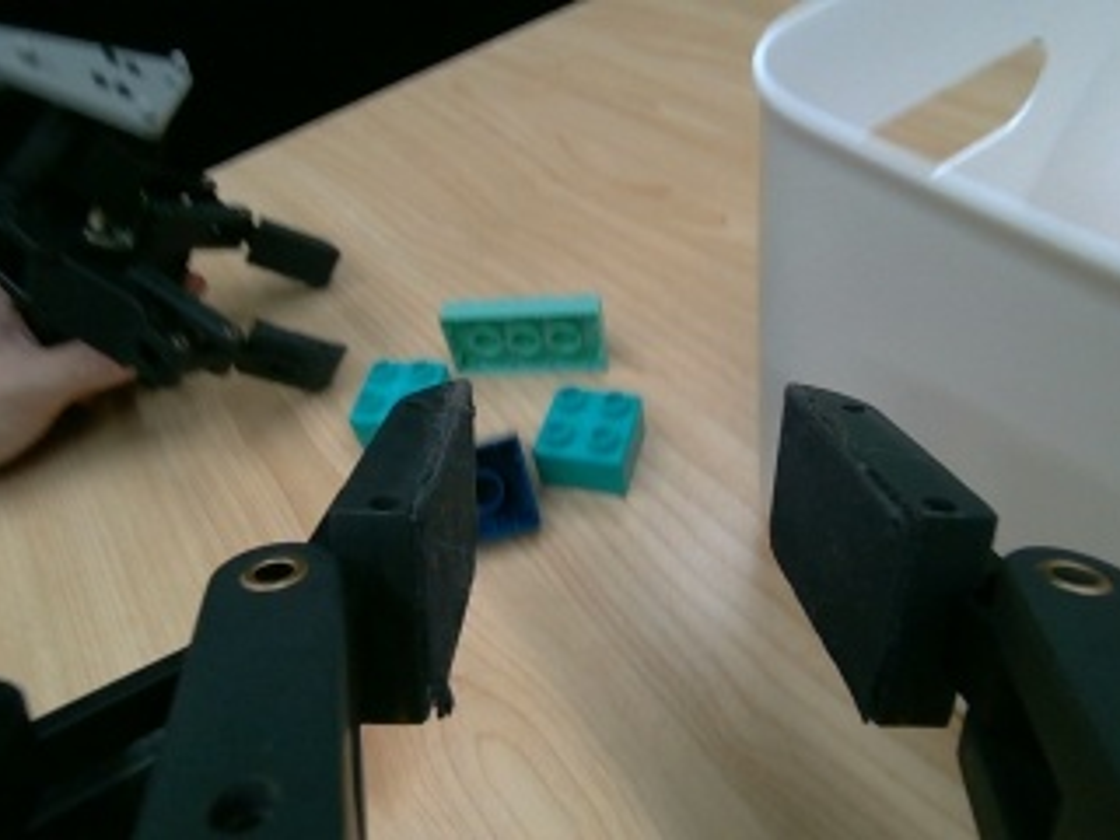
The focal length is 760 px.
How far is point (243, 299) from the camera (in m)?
0.387
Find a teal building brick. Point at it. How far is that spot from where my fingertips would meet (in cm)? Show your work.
Where the fingertips would meet: pixel (625, 464), depth ≈ 11.2 cm
Teal building brick: pixel (589, 439), depth ≈ 25.5 cm
Forward = object depth − fingertip depth = 25.5 − 11.2 = 14.3 cm
Right of the fingertips ≈ -0.1 cm
Down from the fingertips ≈ 0.0 cm
Distance = √(forward² + right² + down²) = √(14.3² + (-0.1)² + 0.0²) = 14.3 cm
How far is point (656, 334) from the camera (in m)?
0.318
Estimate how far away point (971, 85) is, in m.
0.413
